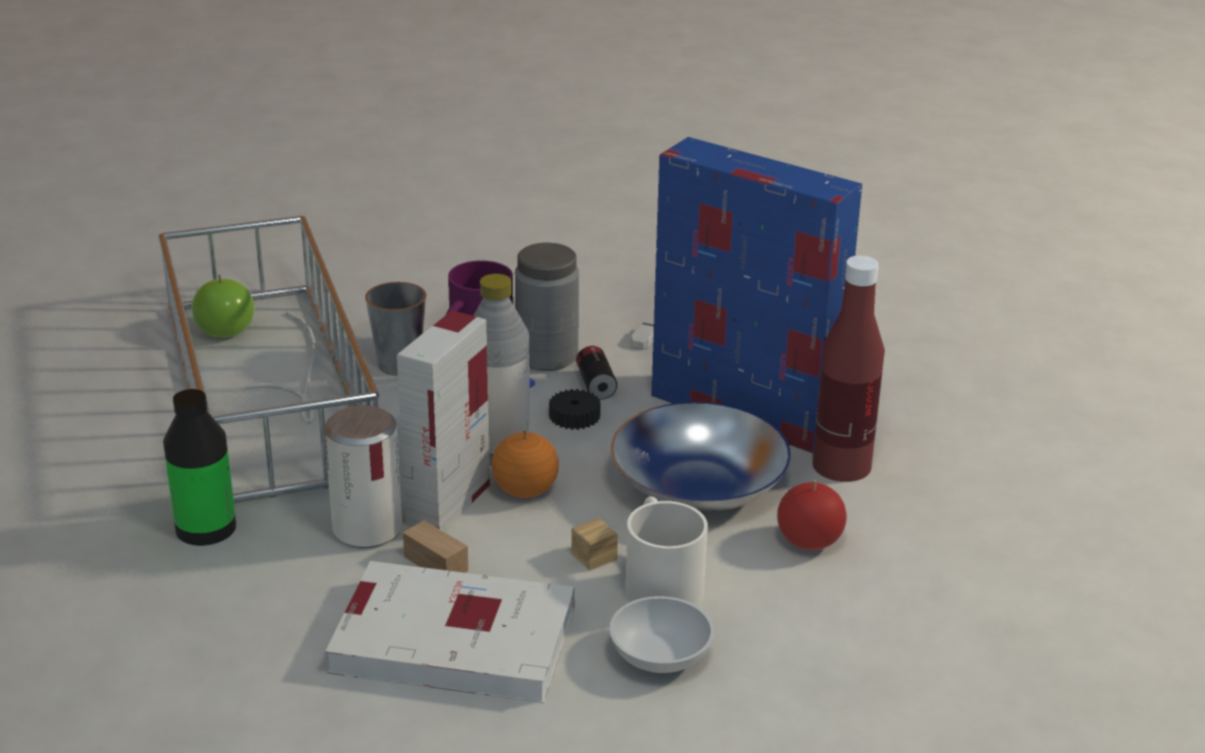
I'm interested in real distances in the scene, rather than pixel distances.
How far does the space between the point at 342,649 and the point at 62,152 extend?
3.941ft

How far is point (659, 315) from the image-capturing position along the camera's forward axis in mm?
1814

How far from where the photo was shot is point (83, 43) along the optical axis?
9.077ft

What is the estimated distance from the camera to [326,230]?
2205 millimetres

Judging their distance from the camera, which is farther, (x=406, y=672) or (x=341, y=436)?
(x=341, y=436)

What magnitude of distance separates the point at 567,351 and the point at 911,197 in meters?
0.648

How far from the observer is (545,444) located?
5.525ft

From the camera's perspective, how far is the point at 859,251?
7.131ft

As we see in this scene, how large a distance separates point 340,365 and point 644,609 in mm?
539

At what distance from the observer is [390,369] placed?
1.895 metres

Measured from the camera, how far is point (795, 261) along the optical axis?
1687 mm

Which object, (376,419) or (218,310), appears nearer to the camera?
(376,419)

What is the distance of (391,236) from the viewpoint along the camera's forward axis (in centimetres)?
219.1

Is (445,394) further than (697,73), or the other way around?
(697,73)

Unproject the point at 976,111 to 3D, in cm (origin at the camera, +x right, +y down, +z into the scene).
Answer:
(55.7, -39.4, 257.6)

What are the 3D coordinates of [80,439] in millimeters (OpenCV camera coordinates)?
(-537, 64, 1782)

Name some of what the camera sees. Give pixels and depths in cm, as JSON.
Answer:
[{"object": "cup", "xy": [394, 320], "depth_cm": 185.4}, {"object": "box", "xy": [444, 419], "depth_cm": 159.7}]

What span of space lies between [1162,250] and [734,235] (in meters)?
0.746
